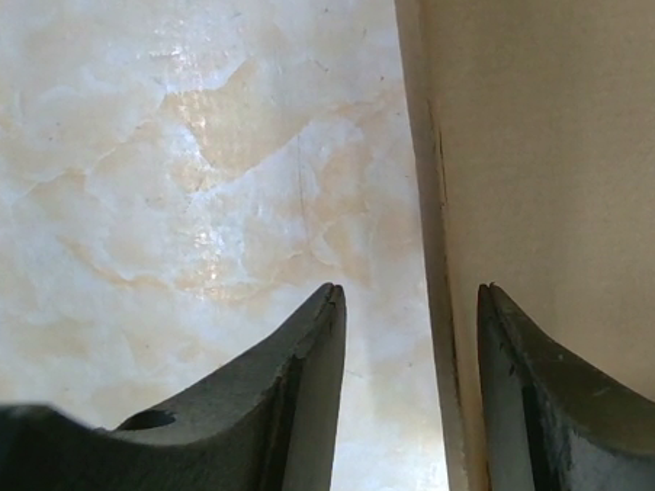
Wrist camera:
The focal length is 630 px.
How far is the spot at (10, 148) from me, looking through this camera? Around 20.1 centimeters.
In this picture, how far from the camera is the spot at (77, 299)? 21.6 centimeters or so.
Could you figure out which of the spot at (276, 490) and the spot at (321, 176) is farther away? The spot at (321, 176) sits farther back.
